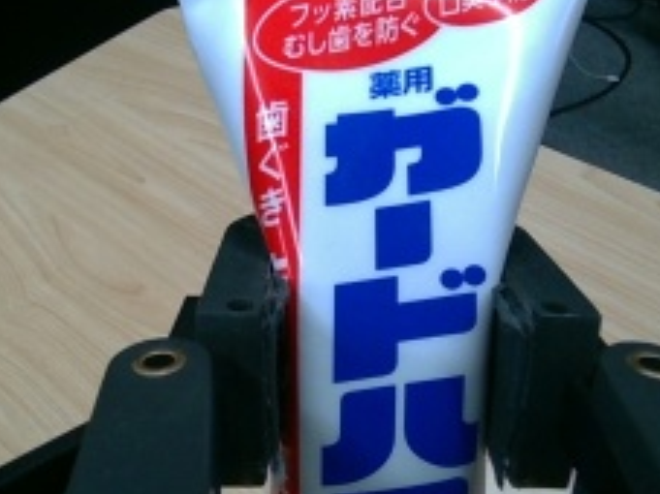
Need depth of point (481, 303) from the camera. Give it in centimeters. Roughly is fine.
about 8cm
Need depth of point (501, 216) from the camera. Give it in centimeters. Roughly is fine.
about 8cm
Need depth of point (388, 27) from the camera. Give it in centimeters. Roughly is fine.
about 7cm
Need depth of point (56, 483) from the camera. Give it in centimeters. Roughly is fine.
about 7cm
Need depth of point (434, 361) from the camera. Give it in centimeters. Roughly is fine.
about 8cm
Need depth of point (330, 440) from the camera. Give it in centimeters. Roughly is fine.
about 9cm
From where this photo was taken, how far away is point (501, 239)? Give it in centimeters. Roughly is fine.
about 8cm
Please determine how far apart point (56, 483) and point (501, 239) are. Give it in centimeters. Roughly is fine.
about 6cm
